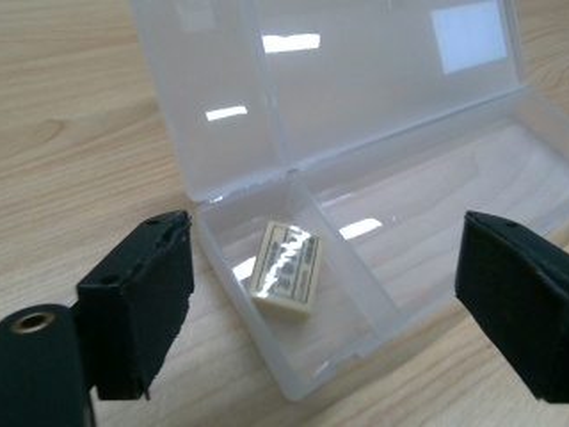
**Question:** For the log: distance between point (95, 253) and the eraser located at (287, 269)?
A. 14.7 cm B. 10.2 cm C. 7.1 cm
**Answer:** C.

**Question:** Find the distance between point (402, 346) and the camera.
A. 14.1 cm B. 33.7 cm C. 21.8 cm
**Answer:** A.

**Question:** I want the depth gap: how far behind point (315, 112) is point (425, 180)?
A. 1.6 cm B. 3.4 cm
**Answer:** B.

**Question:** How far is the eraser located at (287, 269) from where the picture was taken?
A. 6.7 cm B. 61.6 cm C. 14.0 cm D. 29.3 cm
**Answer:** C.

